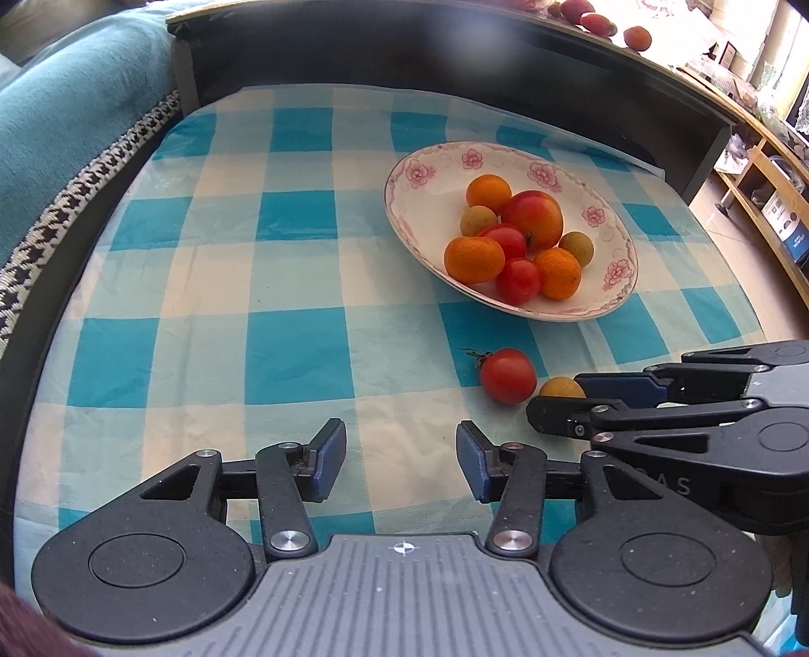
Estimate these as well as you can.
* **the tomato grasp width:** 2.9 cm
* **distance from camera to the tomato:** 18.6 cm
